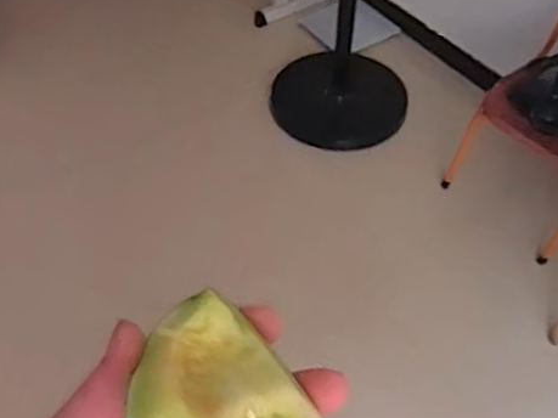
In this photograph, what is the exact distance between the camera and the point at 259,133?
7.484ft

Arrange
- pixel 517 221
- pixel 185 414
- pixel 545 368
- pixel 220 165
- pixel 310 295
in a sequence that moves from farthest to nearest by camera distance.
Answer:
pixel 220 165
pixel 310 295
pixel 517 221
pixel 545 368
pixel 185 414

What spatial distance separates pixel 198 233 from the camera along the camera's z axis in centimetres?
223.8

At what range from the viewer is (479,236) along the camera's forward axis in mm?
1864

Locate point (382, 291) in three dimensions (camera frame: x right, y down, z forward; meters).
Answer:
(0.283, 0.227, 1.922)

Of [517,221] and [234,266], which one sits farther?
[234,266]

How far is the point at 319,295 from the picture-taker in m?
2.004

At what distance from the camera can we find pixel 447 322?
71.43 inches

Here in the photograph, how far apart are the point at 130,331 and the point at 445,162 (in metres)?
1.815

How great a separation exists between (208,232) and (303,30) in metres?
0.784

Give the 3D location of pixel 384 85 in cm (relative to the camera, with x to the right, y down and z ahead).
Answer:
(31.7, -37.3, 210.0)

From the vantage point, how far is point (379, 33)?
2.342 meters

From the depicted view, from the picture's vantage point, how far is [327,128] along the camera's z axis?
2.159 metres

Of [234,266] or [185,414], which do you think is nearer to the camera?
[185,414]

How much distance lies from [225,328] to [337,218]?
1818 mm

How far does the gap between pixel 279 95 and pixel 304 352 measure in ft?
2.733

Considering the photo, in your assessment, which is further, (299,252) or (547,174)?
(299,252)

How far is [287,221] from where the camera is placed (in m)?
2.130

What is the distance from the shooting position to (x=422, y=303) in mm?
1866

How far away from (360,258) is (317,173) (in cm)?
31.7

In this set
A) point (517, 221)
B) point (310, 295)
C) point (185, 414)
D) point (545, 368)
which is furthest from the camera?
point (310, 295)

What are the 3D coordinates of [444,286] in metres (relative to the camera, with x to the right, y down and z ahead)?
(0.437, 0.205, 1.861)

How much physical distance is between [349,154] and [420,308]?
53.0cm
